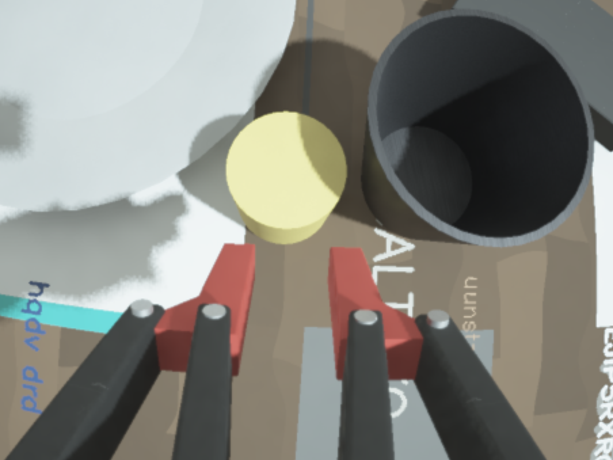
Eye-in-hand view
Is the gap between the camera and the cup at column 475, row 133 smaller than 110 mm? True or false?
false
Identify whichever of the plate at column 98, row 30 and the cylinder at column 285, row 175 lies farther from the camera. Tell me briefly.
The plate is further away.
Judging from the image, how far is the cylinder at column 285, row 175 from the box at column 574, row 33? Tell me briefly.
199 mm or so.
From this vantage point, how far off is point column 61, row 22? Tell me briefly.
258 mm from the camera.
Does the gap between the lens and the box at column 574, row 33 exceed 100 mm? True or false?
true
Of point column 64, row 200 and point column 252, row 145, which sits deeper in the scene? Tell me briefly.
Point column 64, row 200 is the more distant one.
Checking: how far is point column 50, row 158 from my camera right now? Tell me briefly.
Looks like 240 mm.
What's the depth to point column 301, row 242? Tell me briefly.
It's 254 mm away.
